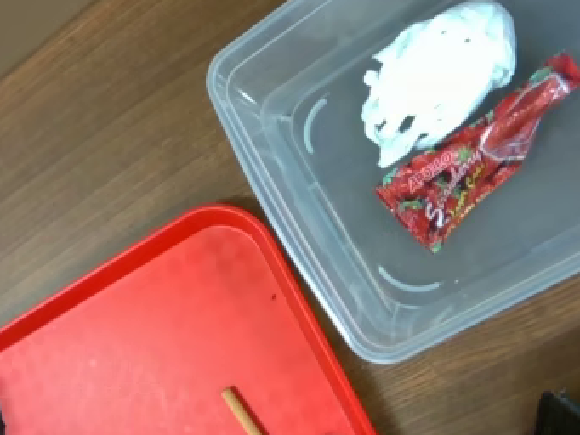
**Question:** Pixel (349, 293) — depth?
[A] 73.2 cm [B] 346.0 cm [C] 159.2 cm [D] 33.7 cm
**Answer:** D

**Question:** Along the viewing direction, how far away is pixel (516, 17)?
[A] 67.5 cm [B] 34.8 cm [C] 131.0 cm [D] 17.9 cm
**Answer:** B

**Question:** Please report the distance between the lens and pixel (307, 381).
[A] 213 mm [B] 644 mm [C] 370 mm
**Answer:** C

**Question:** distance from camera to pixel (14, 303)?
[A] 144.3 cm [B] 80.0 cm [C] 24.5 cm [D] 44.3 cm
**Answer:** D

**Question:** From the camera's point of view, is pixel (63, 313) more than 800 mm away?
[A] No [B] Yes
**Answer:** A

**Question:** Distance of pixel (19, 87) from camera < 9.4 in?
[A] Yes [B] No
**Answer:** B

